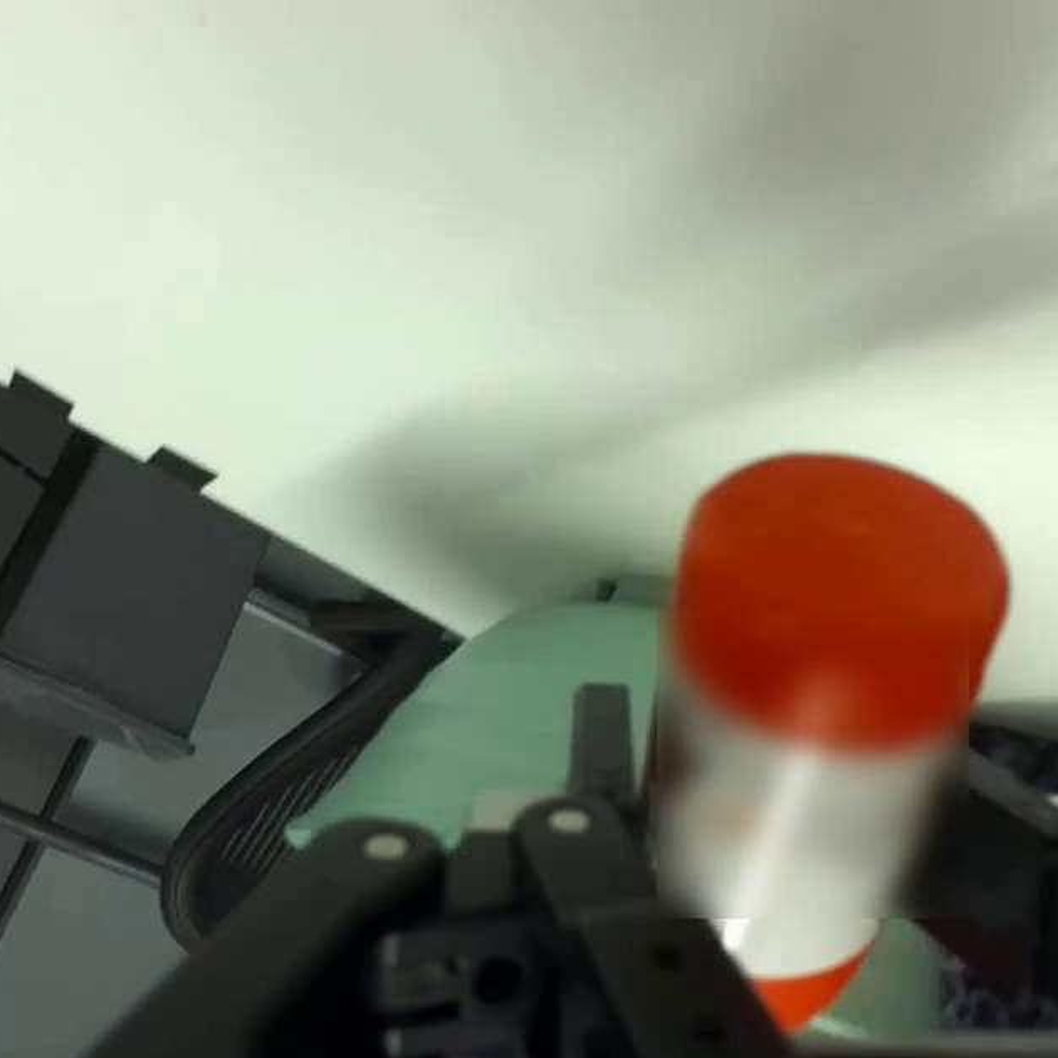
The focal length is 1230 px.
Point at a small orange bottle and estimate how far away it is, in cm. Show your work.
Pixel: (838, 602)
Edge pixels: (661, 689), (937, 780)
Size in pixels = √((937 − 661)² + (780 − 689)²) = 291 px
Actual size ≈ 3.2 cm
Depth = focal length × actual size / size in pixels = 1230 × 3.2 / 291 = 13.5 cm
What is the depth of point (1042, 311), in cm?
16.6
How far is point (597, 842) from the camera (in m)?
0.12
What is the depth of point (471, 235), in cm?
19.9
